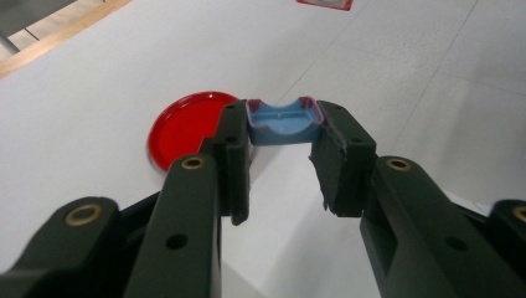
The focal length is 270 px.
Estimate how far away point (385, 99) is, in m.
0.206
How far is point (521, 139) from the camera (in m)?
0.171
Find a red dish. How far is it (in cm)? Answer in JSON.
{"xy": [185, 123], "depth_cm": 20.2}
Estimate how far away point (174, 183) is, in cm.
7.0
